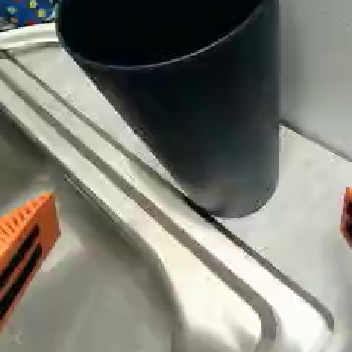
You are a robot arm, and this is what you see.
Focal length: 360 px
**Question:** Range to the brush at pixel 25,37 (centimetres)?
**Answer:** About 38.4 cm.

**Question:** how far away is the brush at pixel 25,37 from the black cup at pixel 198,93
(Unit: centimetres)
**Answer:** About 33.5 cm.

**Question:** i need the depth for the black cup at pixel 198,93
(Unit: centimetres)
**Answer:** About 12.4 cm.

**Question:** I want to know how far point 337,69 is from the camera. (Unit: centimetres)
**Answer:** About 18.5 cm.

